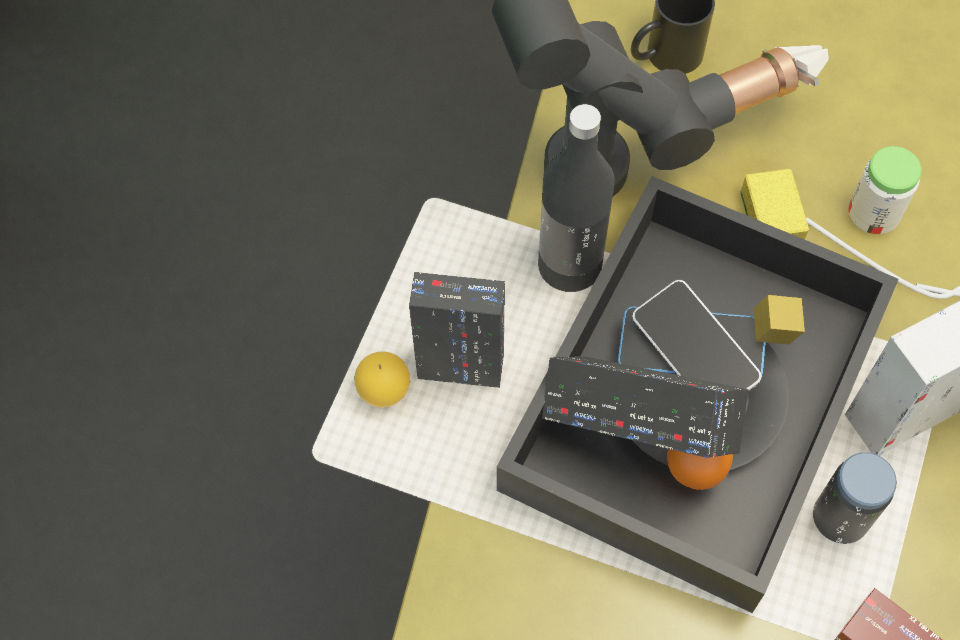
The box seen at [458, 328] further away than the mug seen at [674, 36]? Yes or no? -> No.
Estimate, in the real 3D scene, the distance from the mug seen at [674, 36] to the phone seen at [694, 338]. In cm, please. -> 40 centimetres.
When you look at this picture and think about how far things are from the camera, which would you say is nearer, the sponge seen at [775, 201] or the spot at [484, 26]? -> The sponge seen at [775, 201].
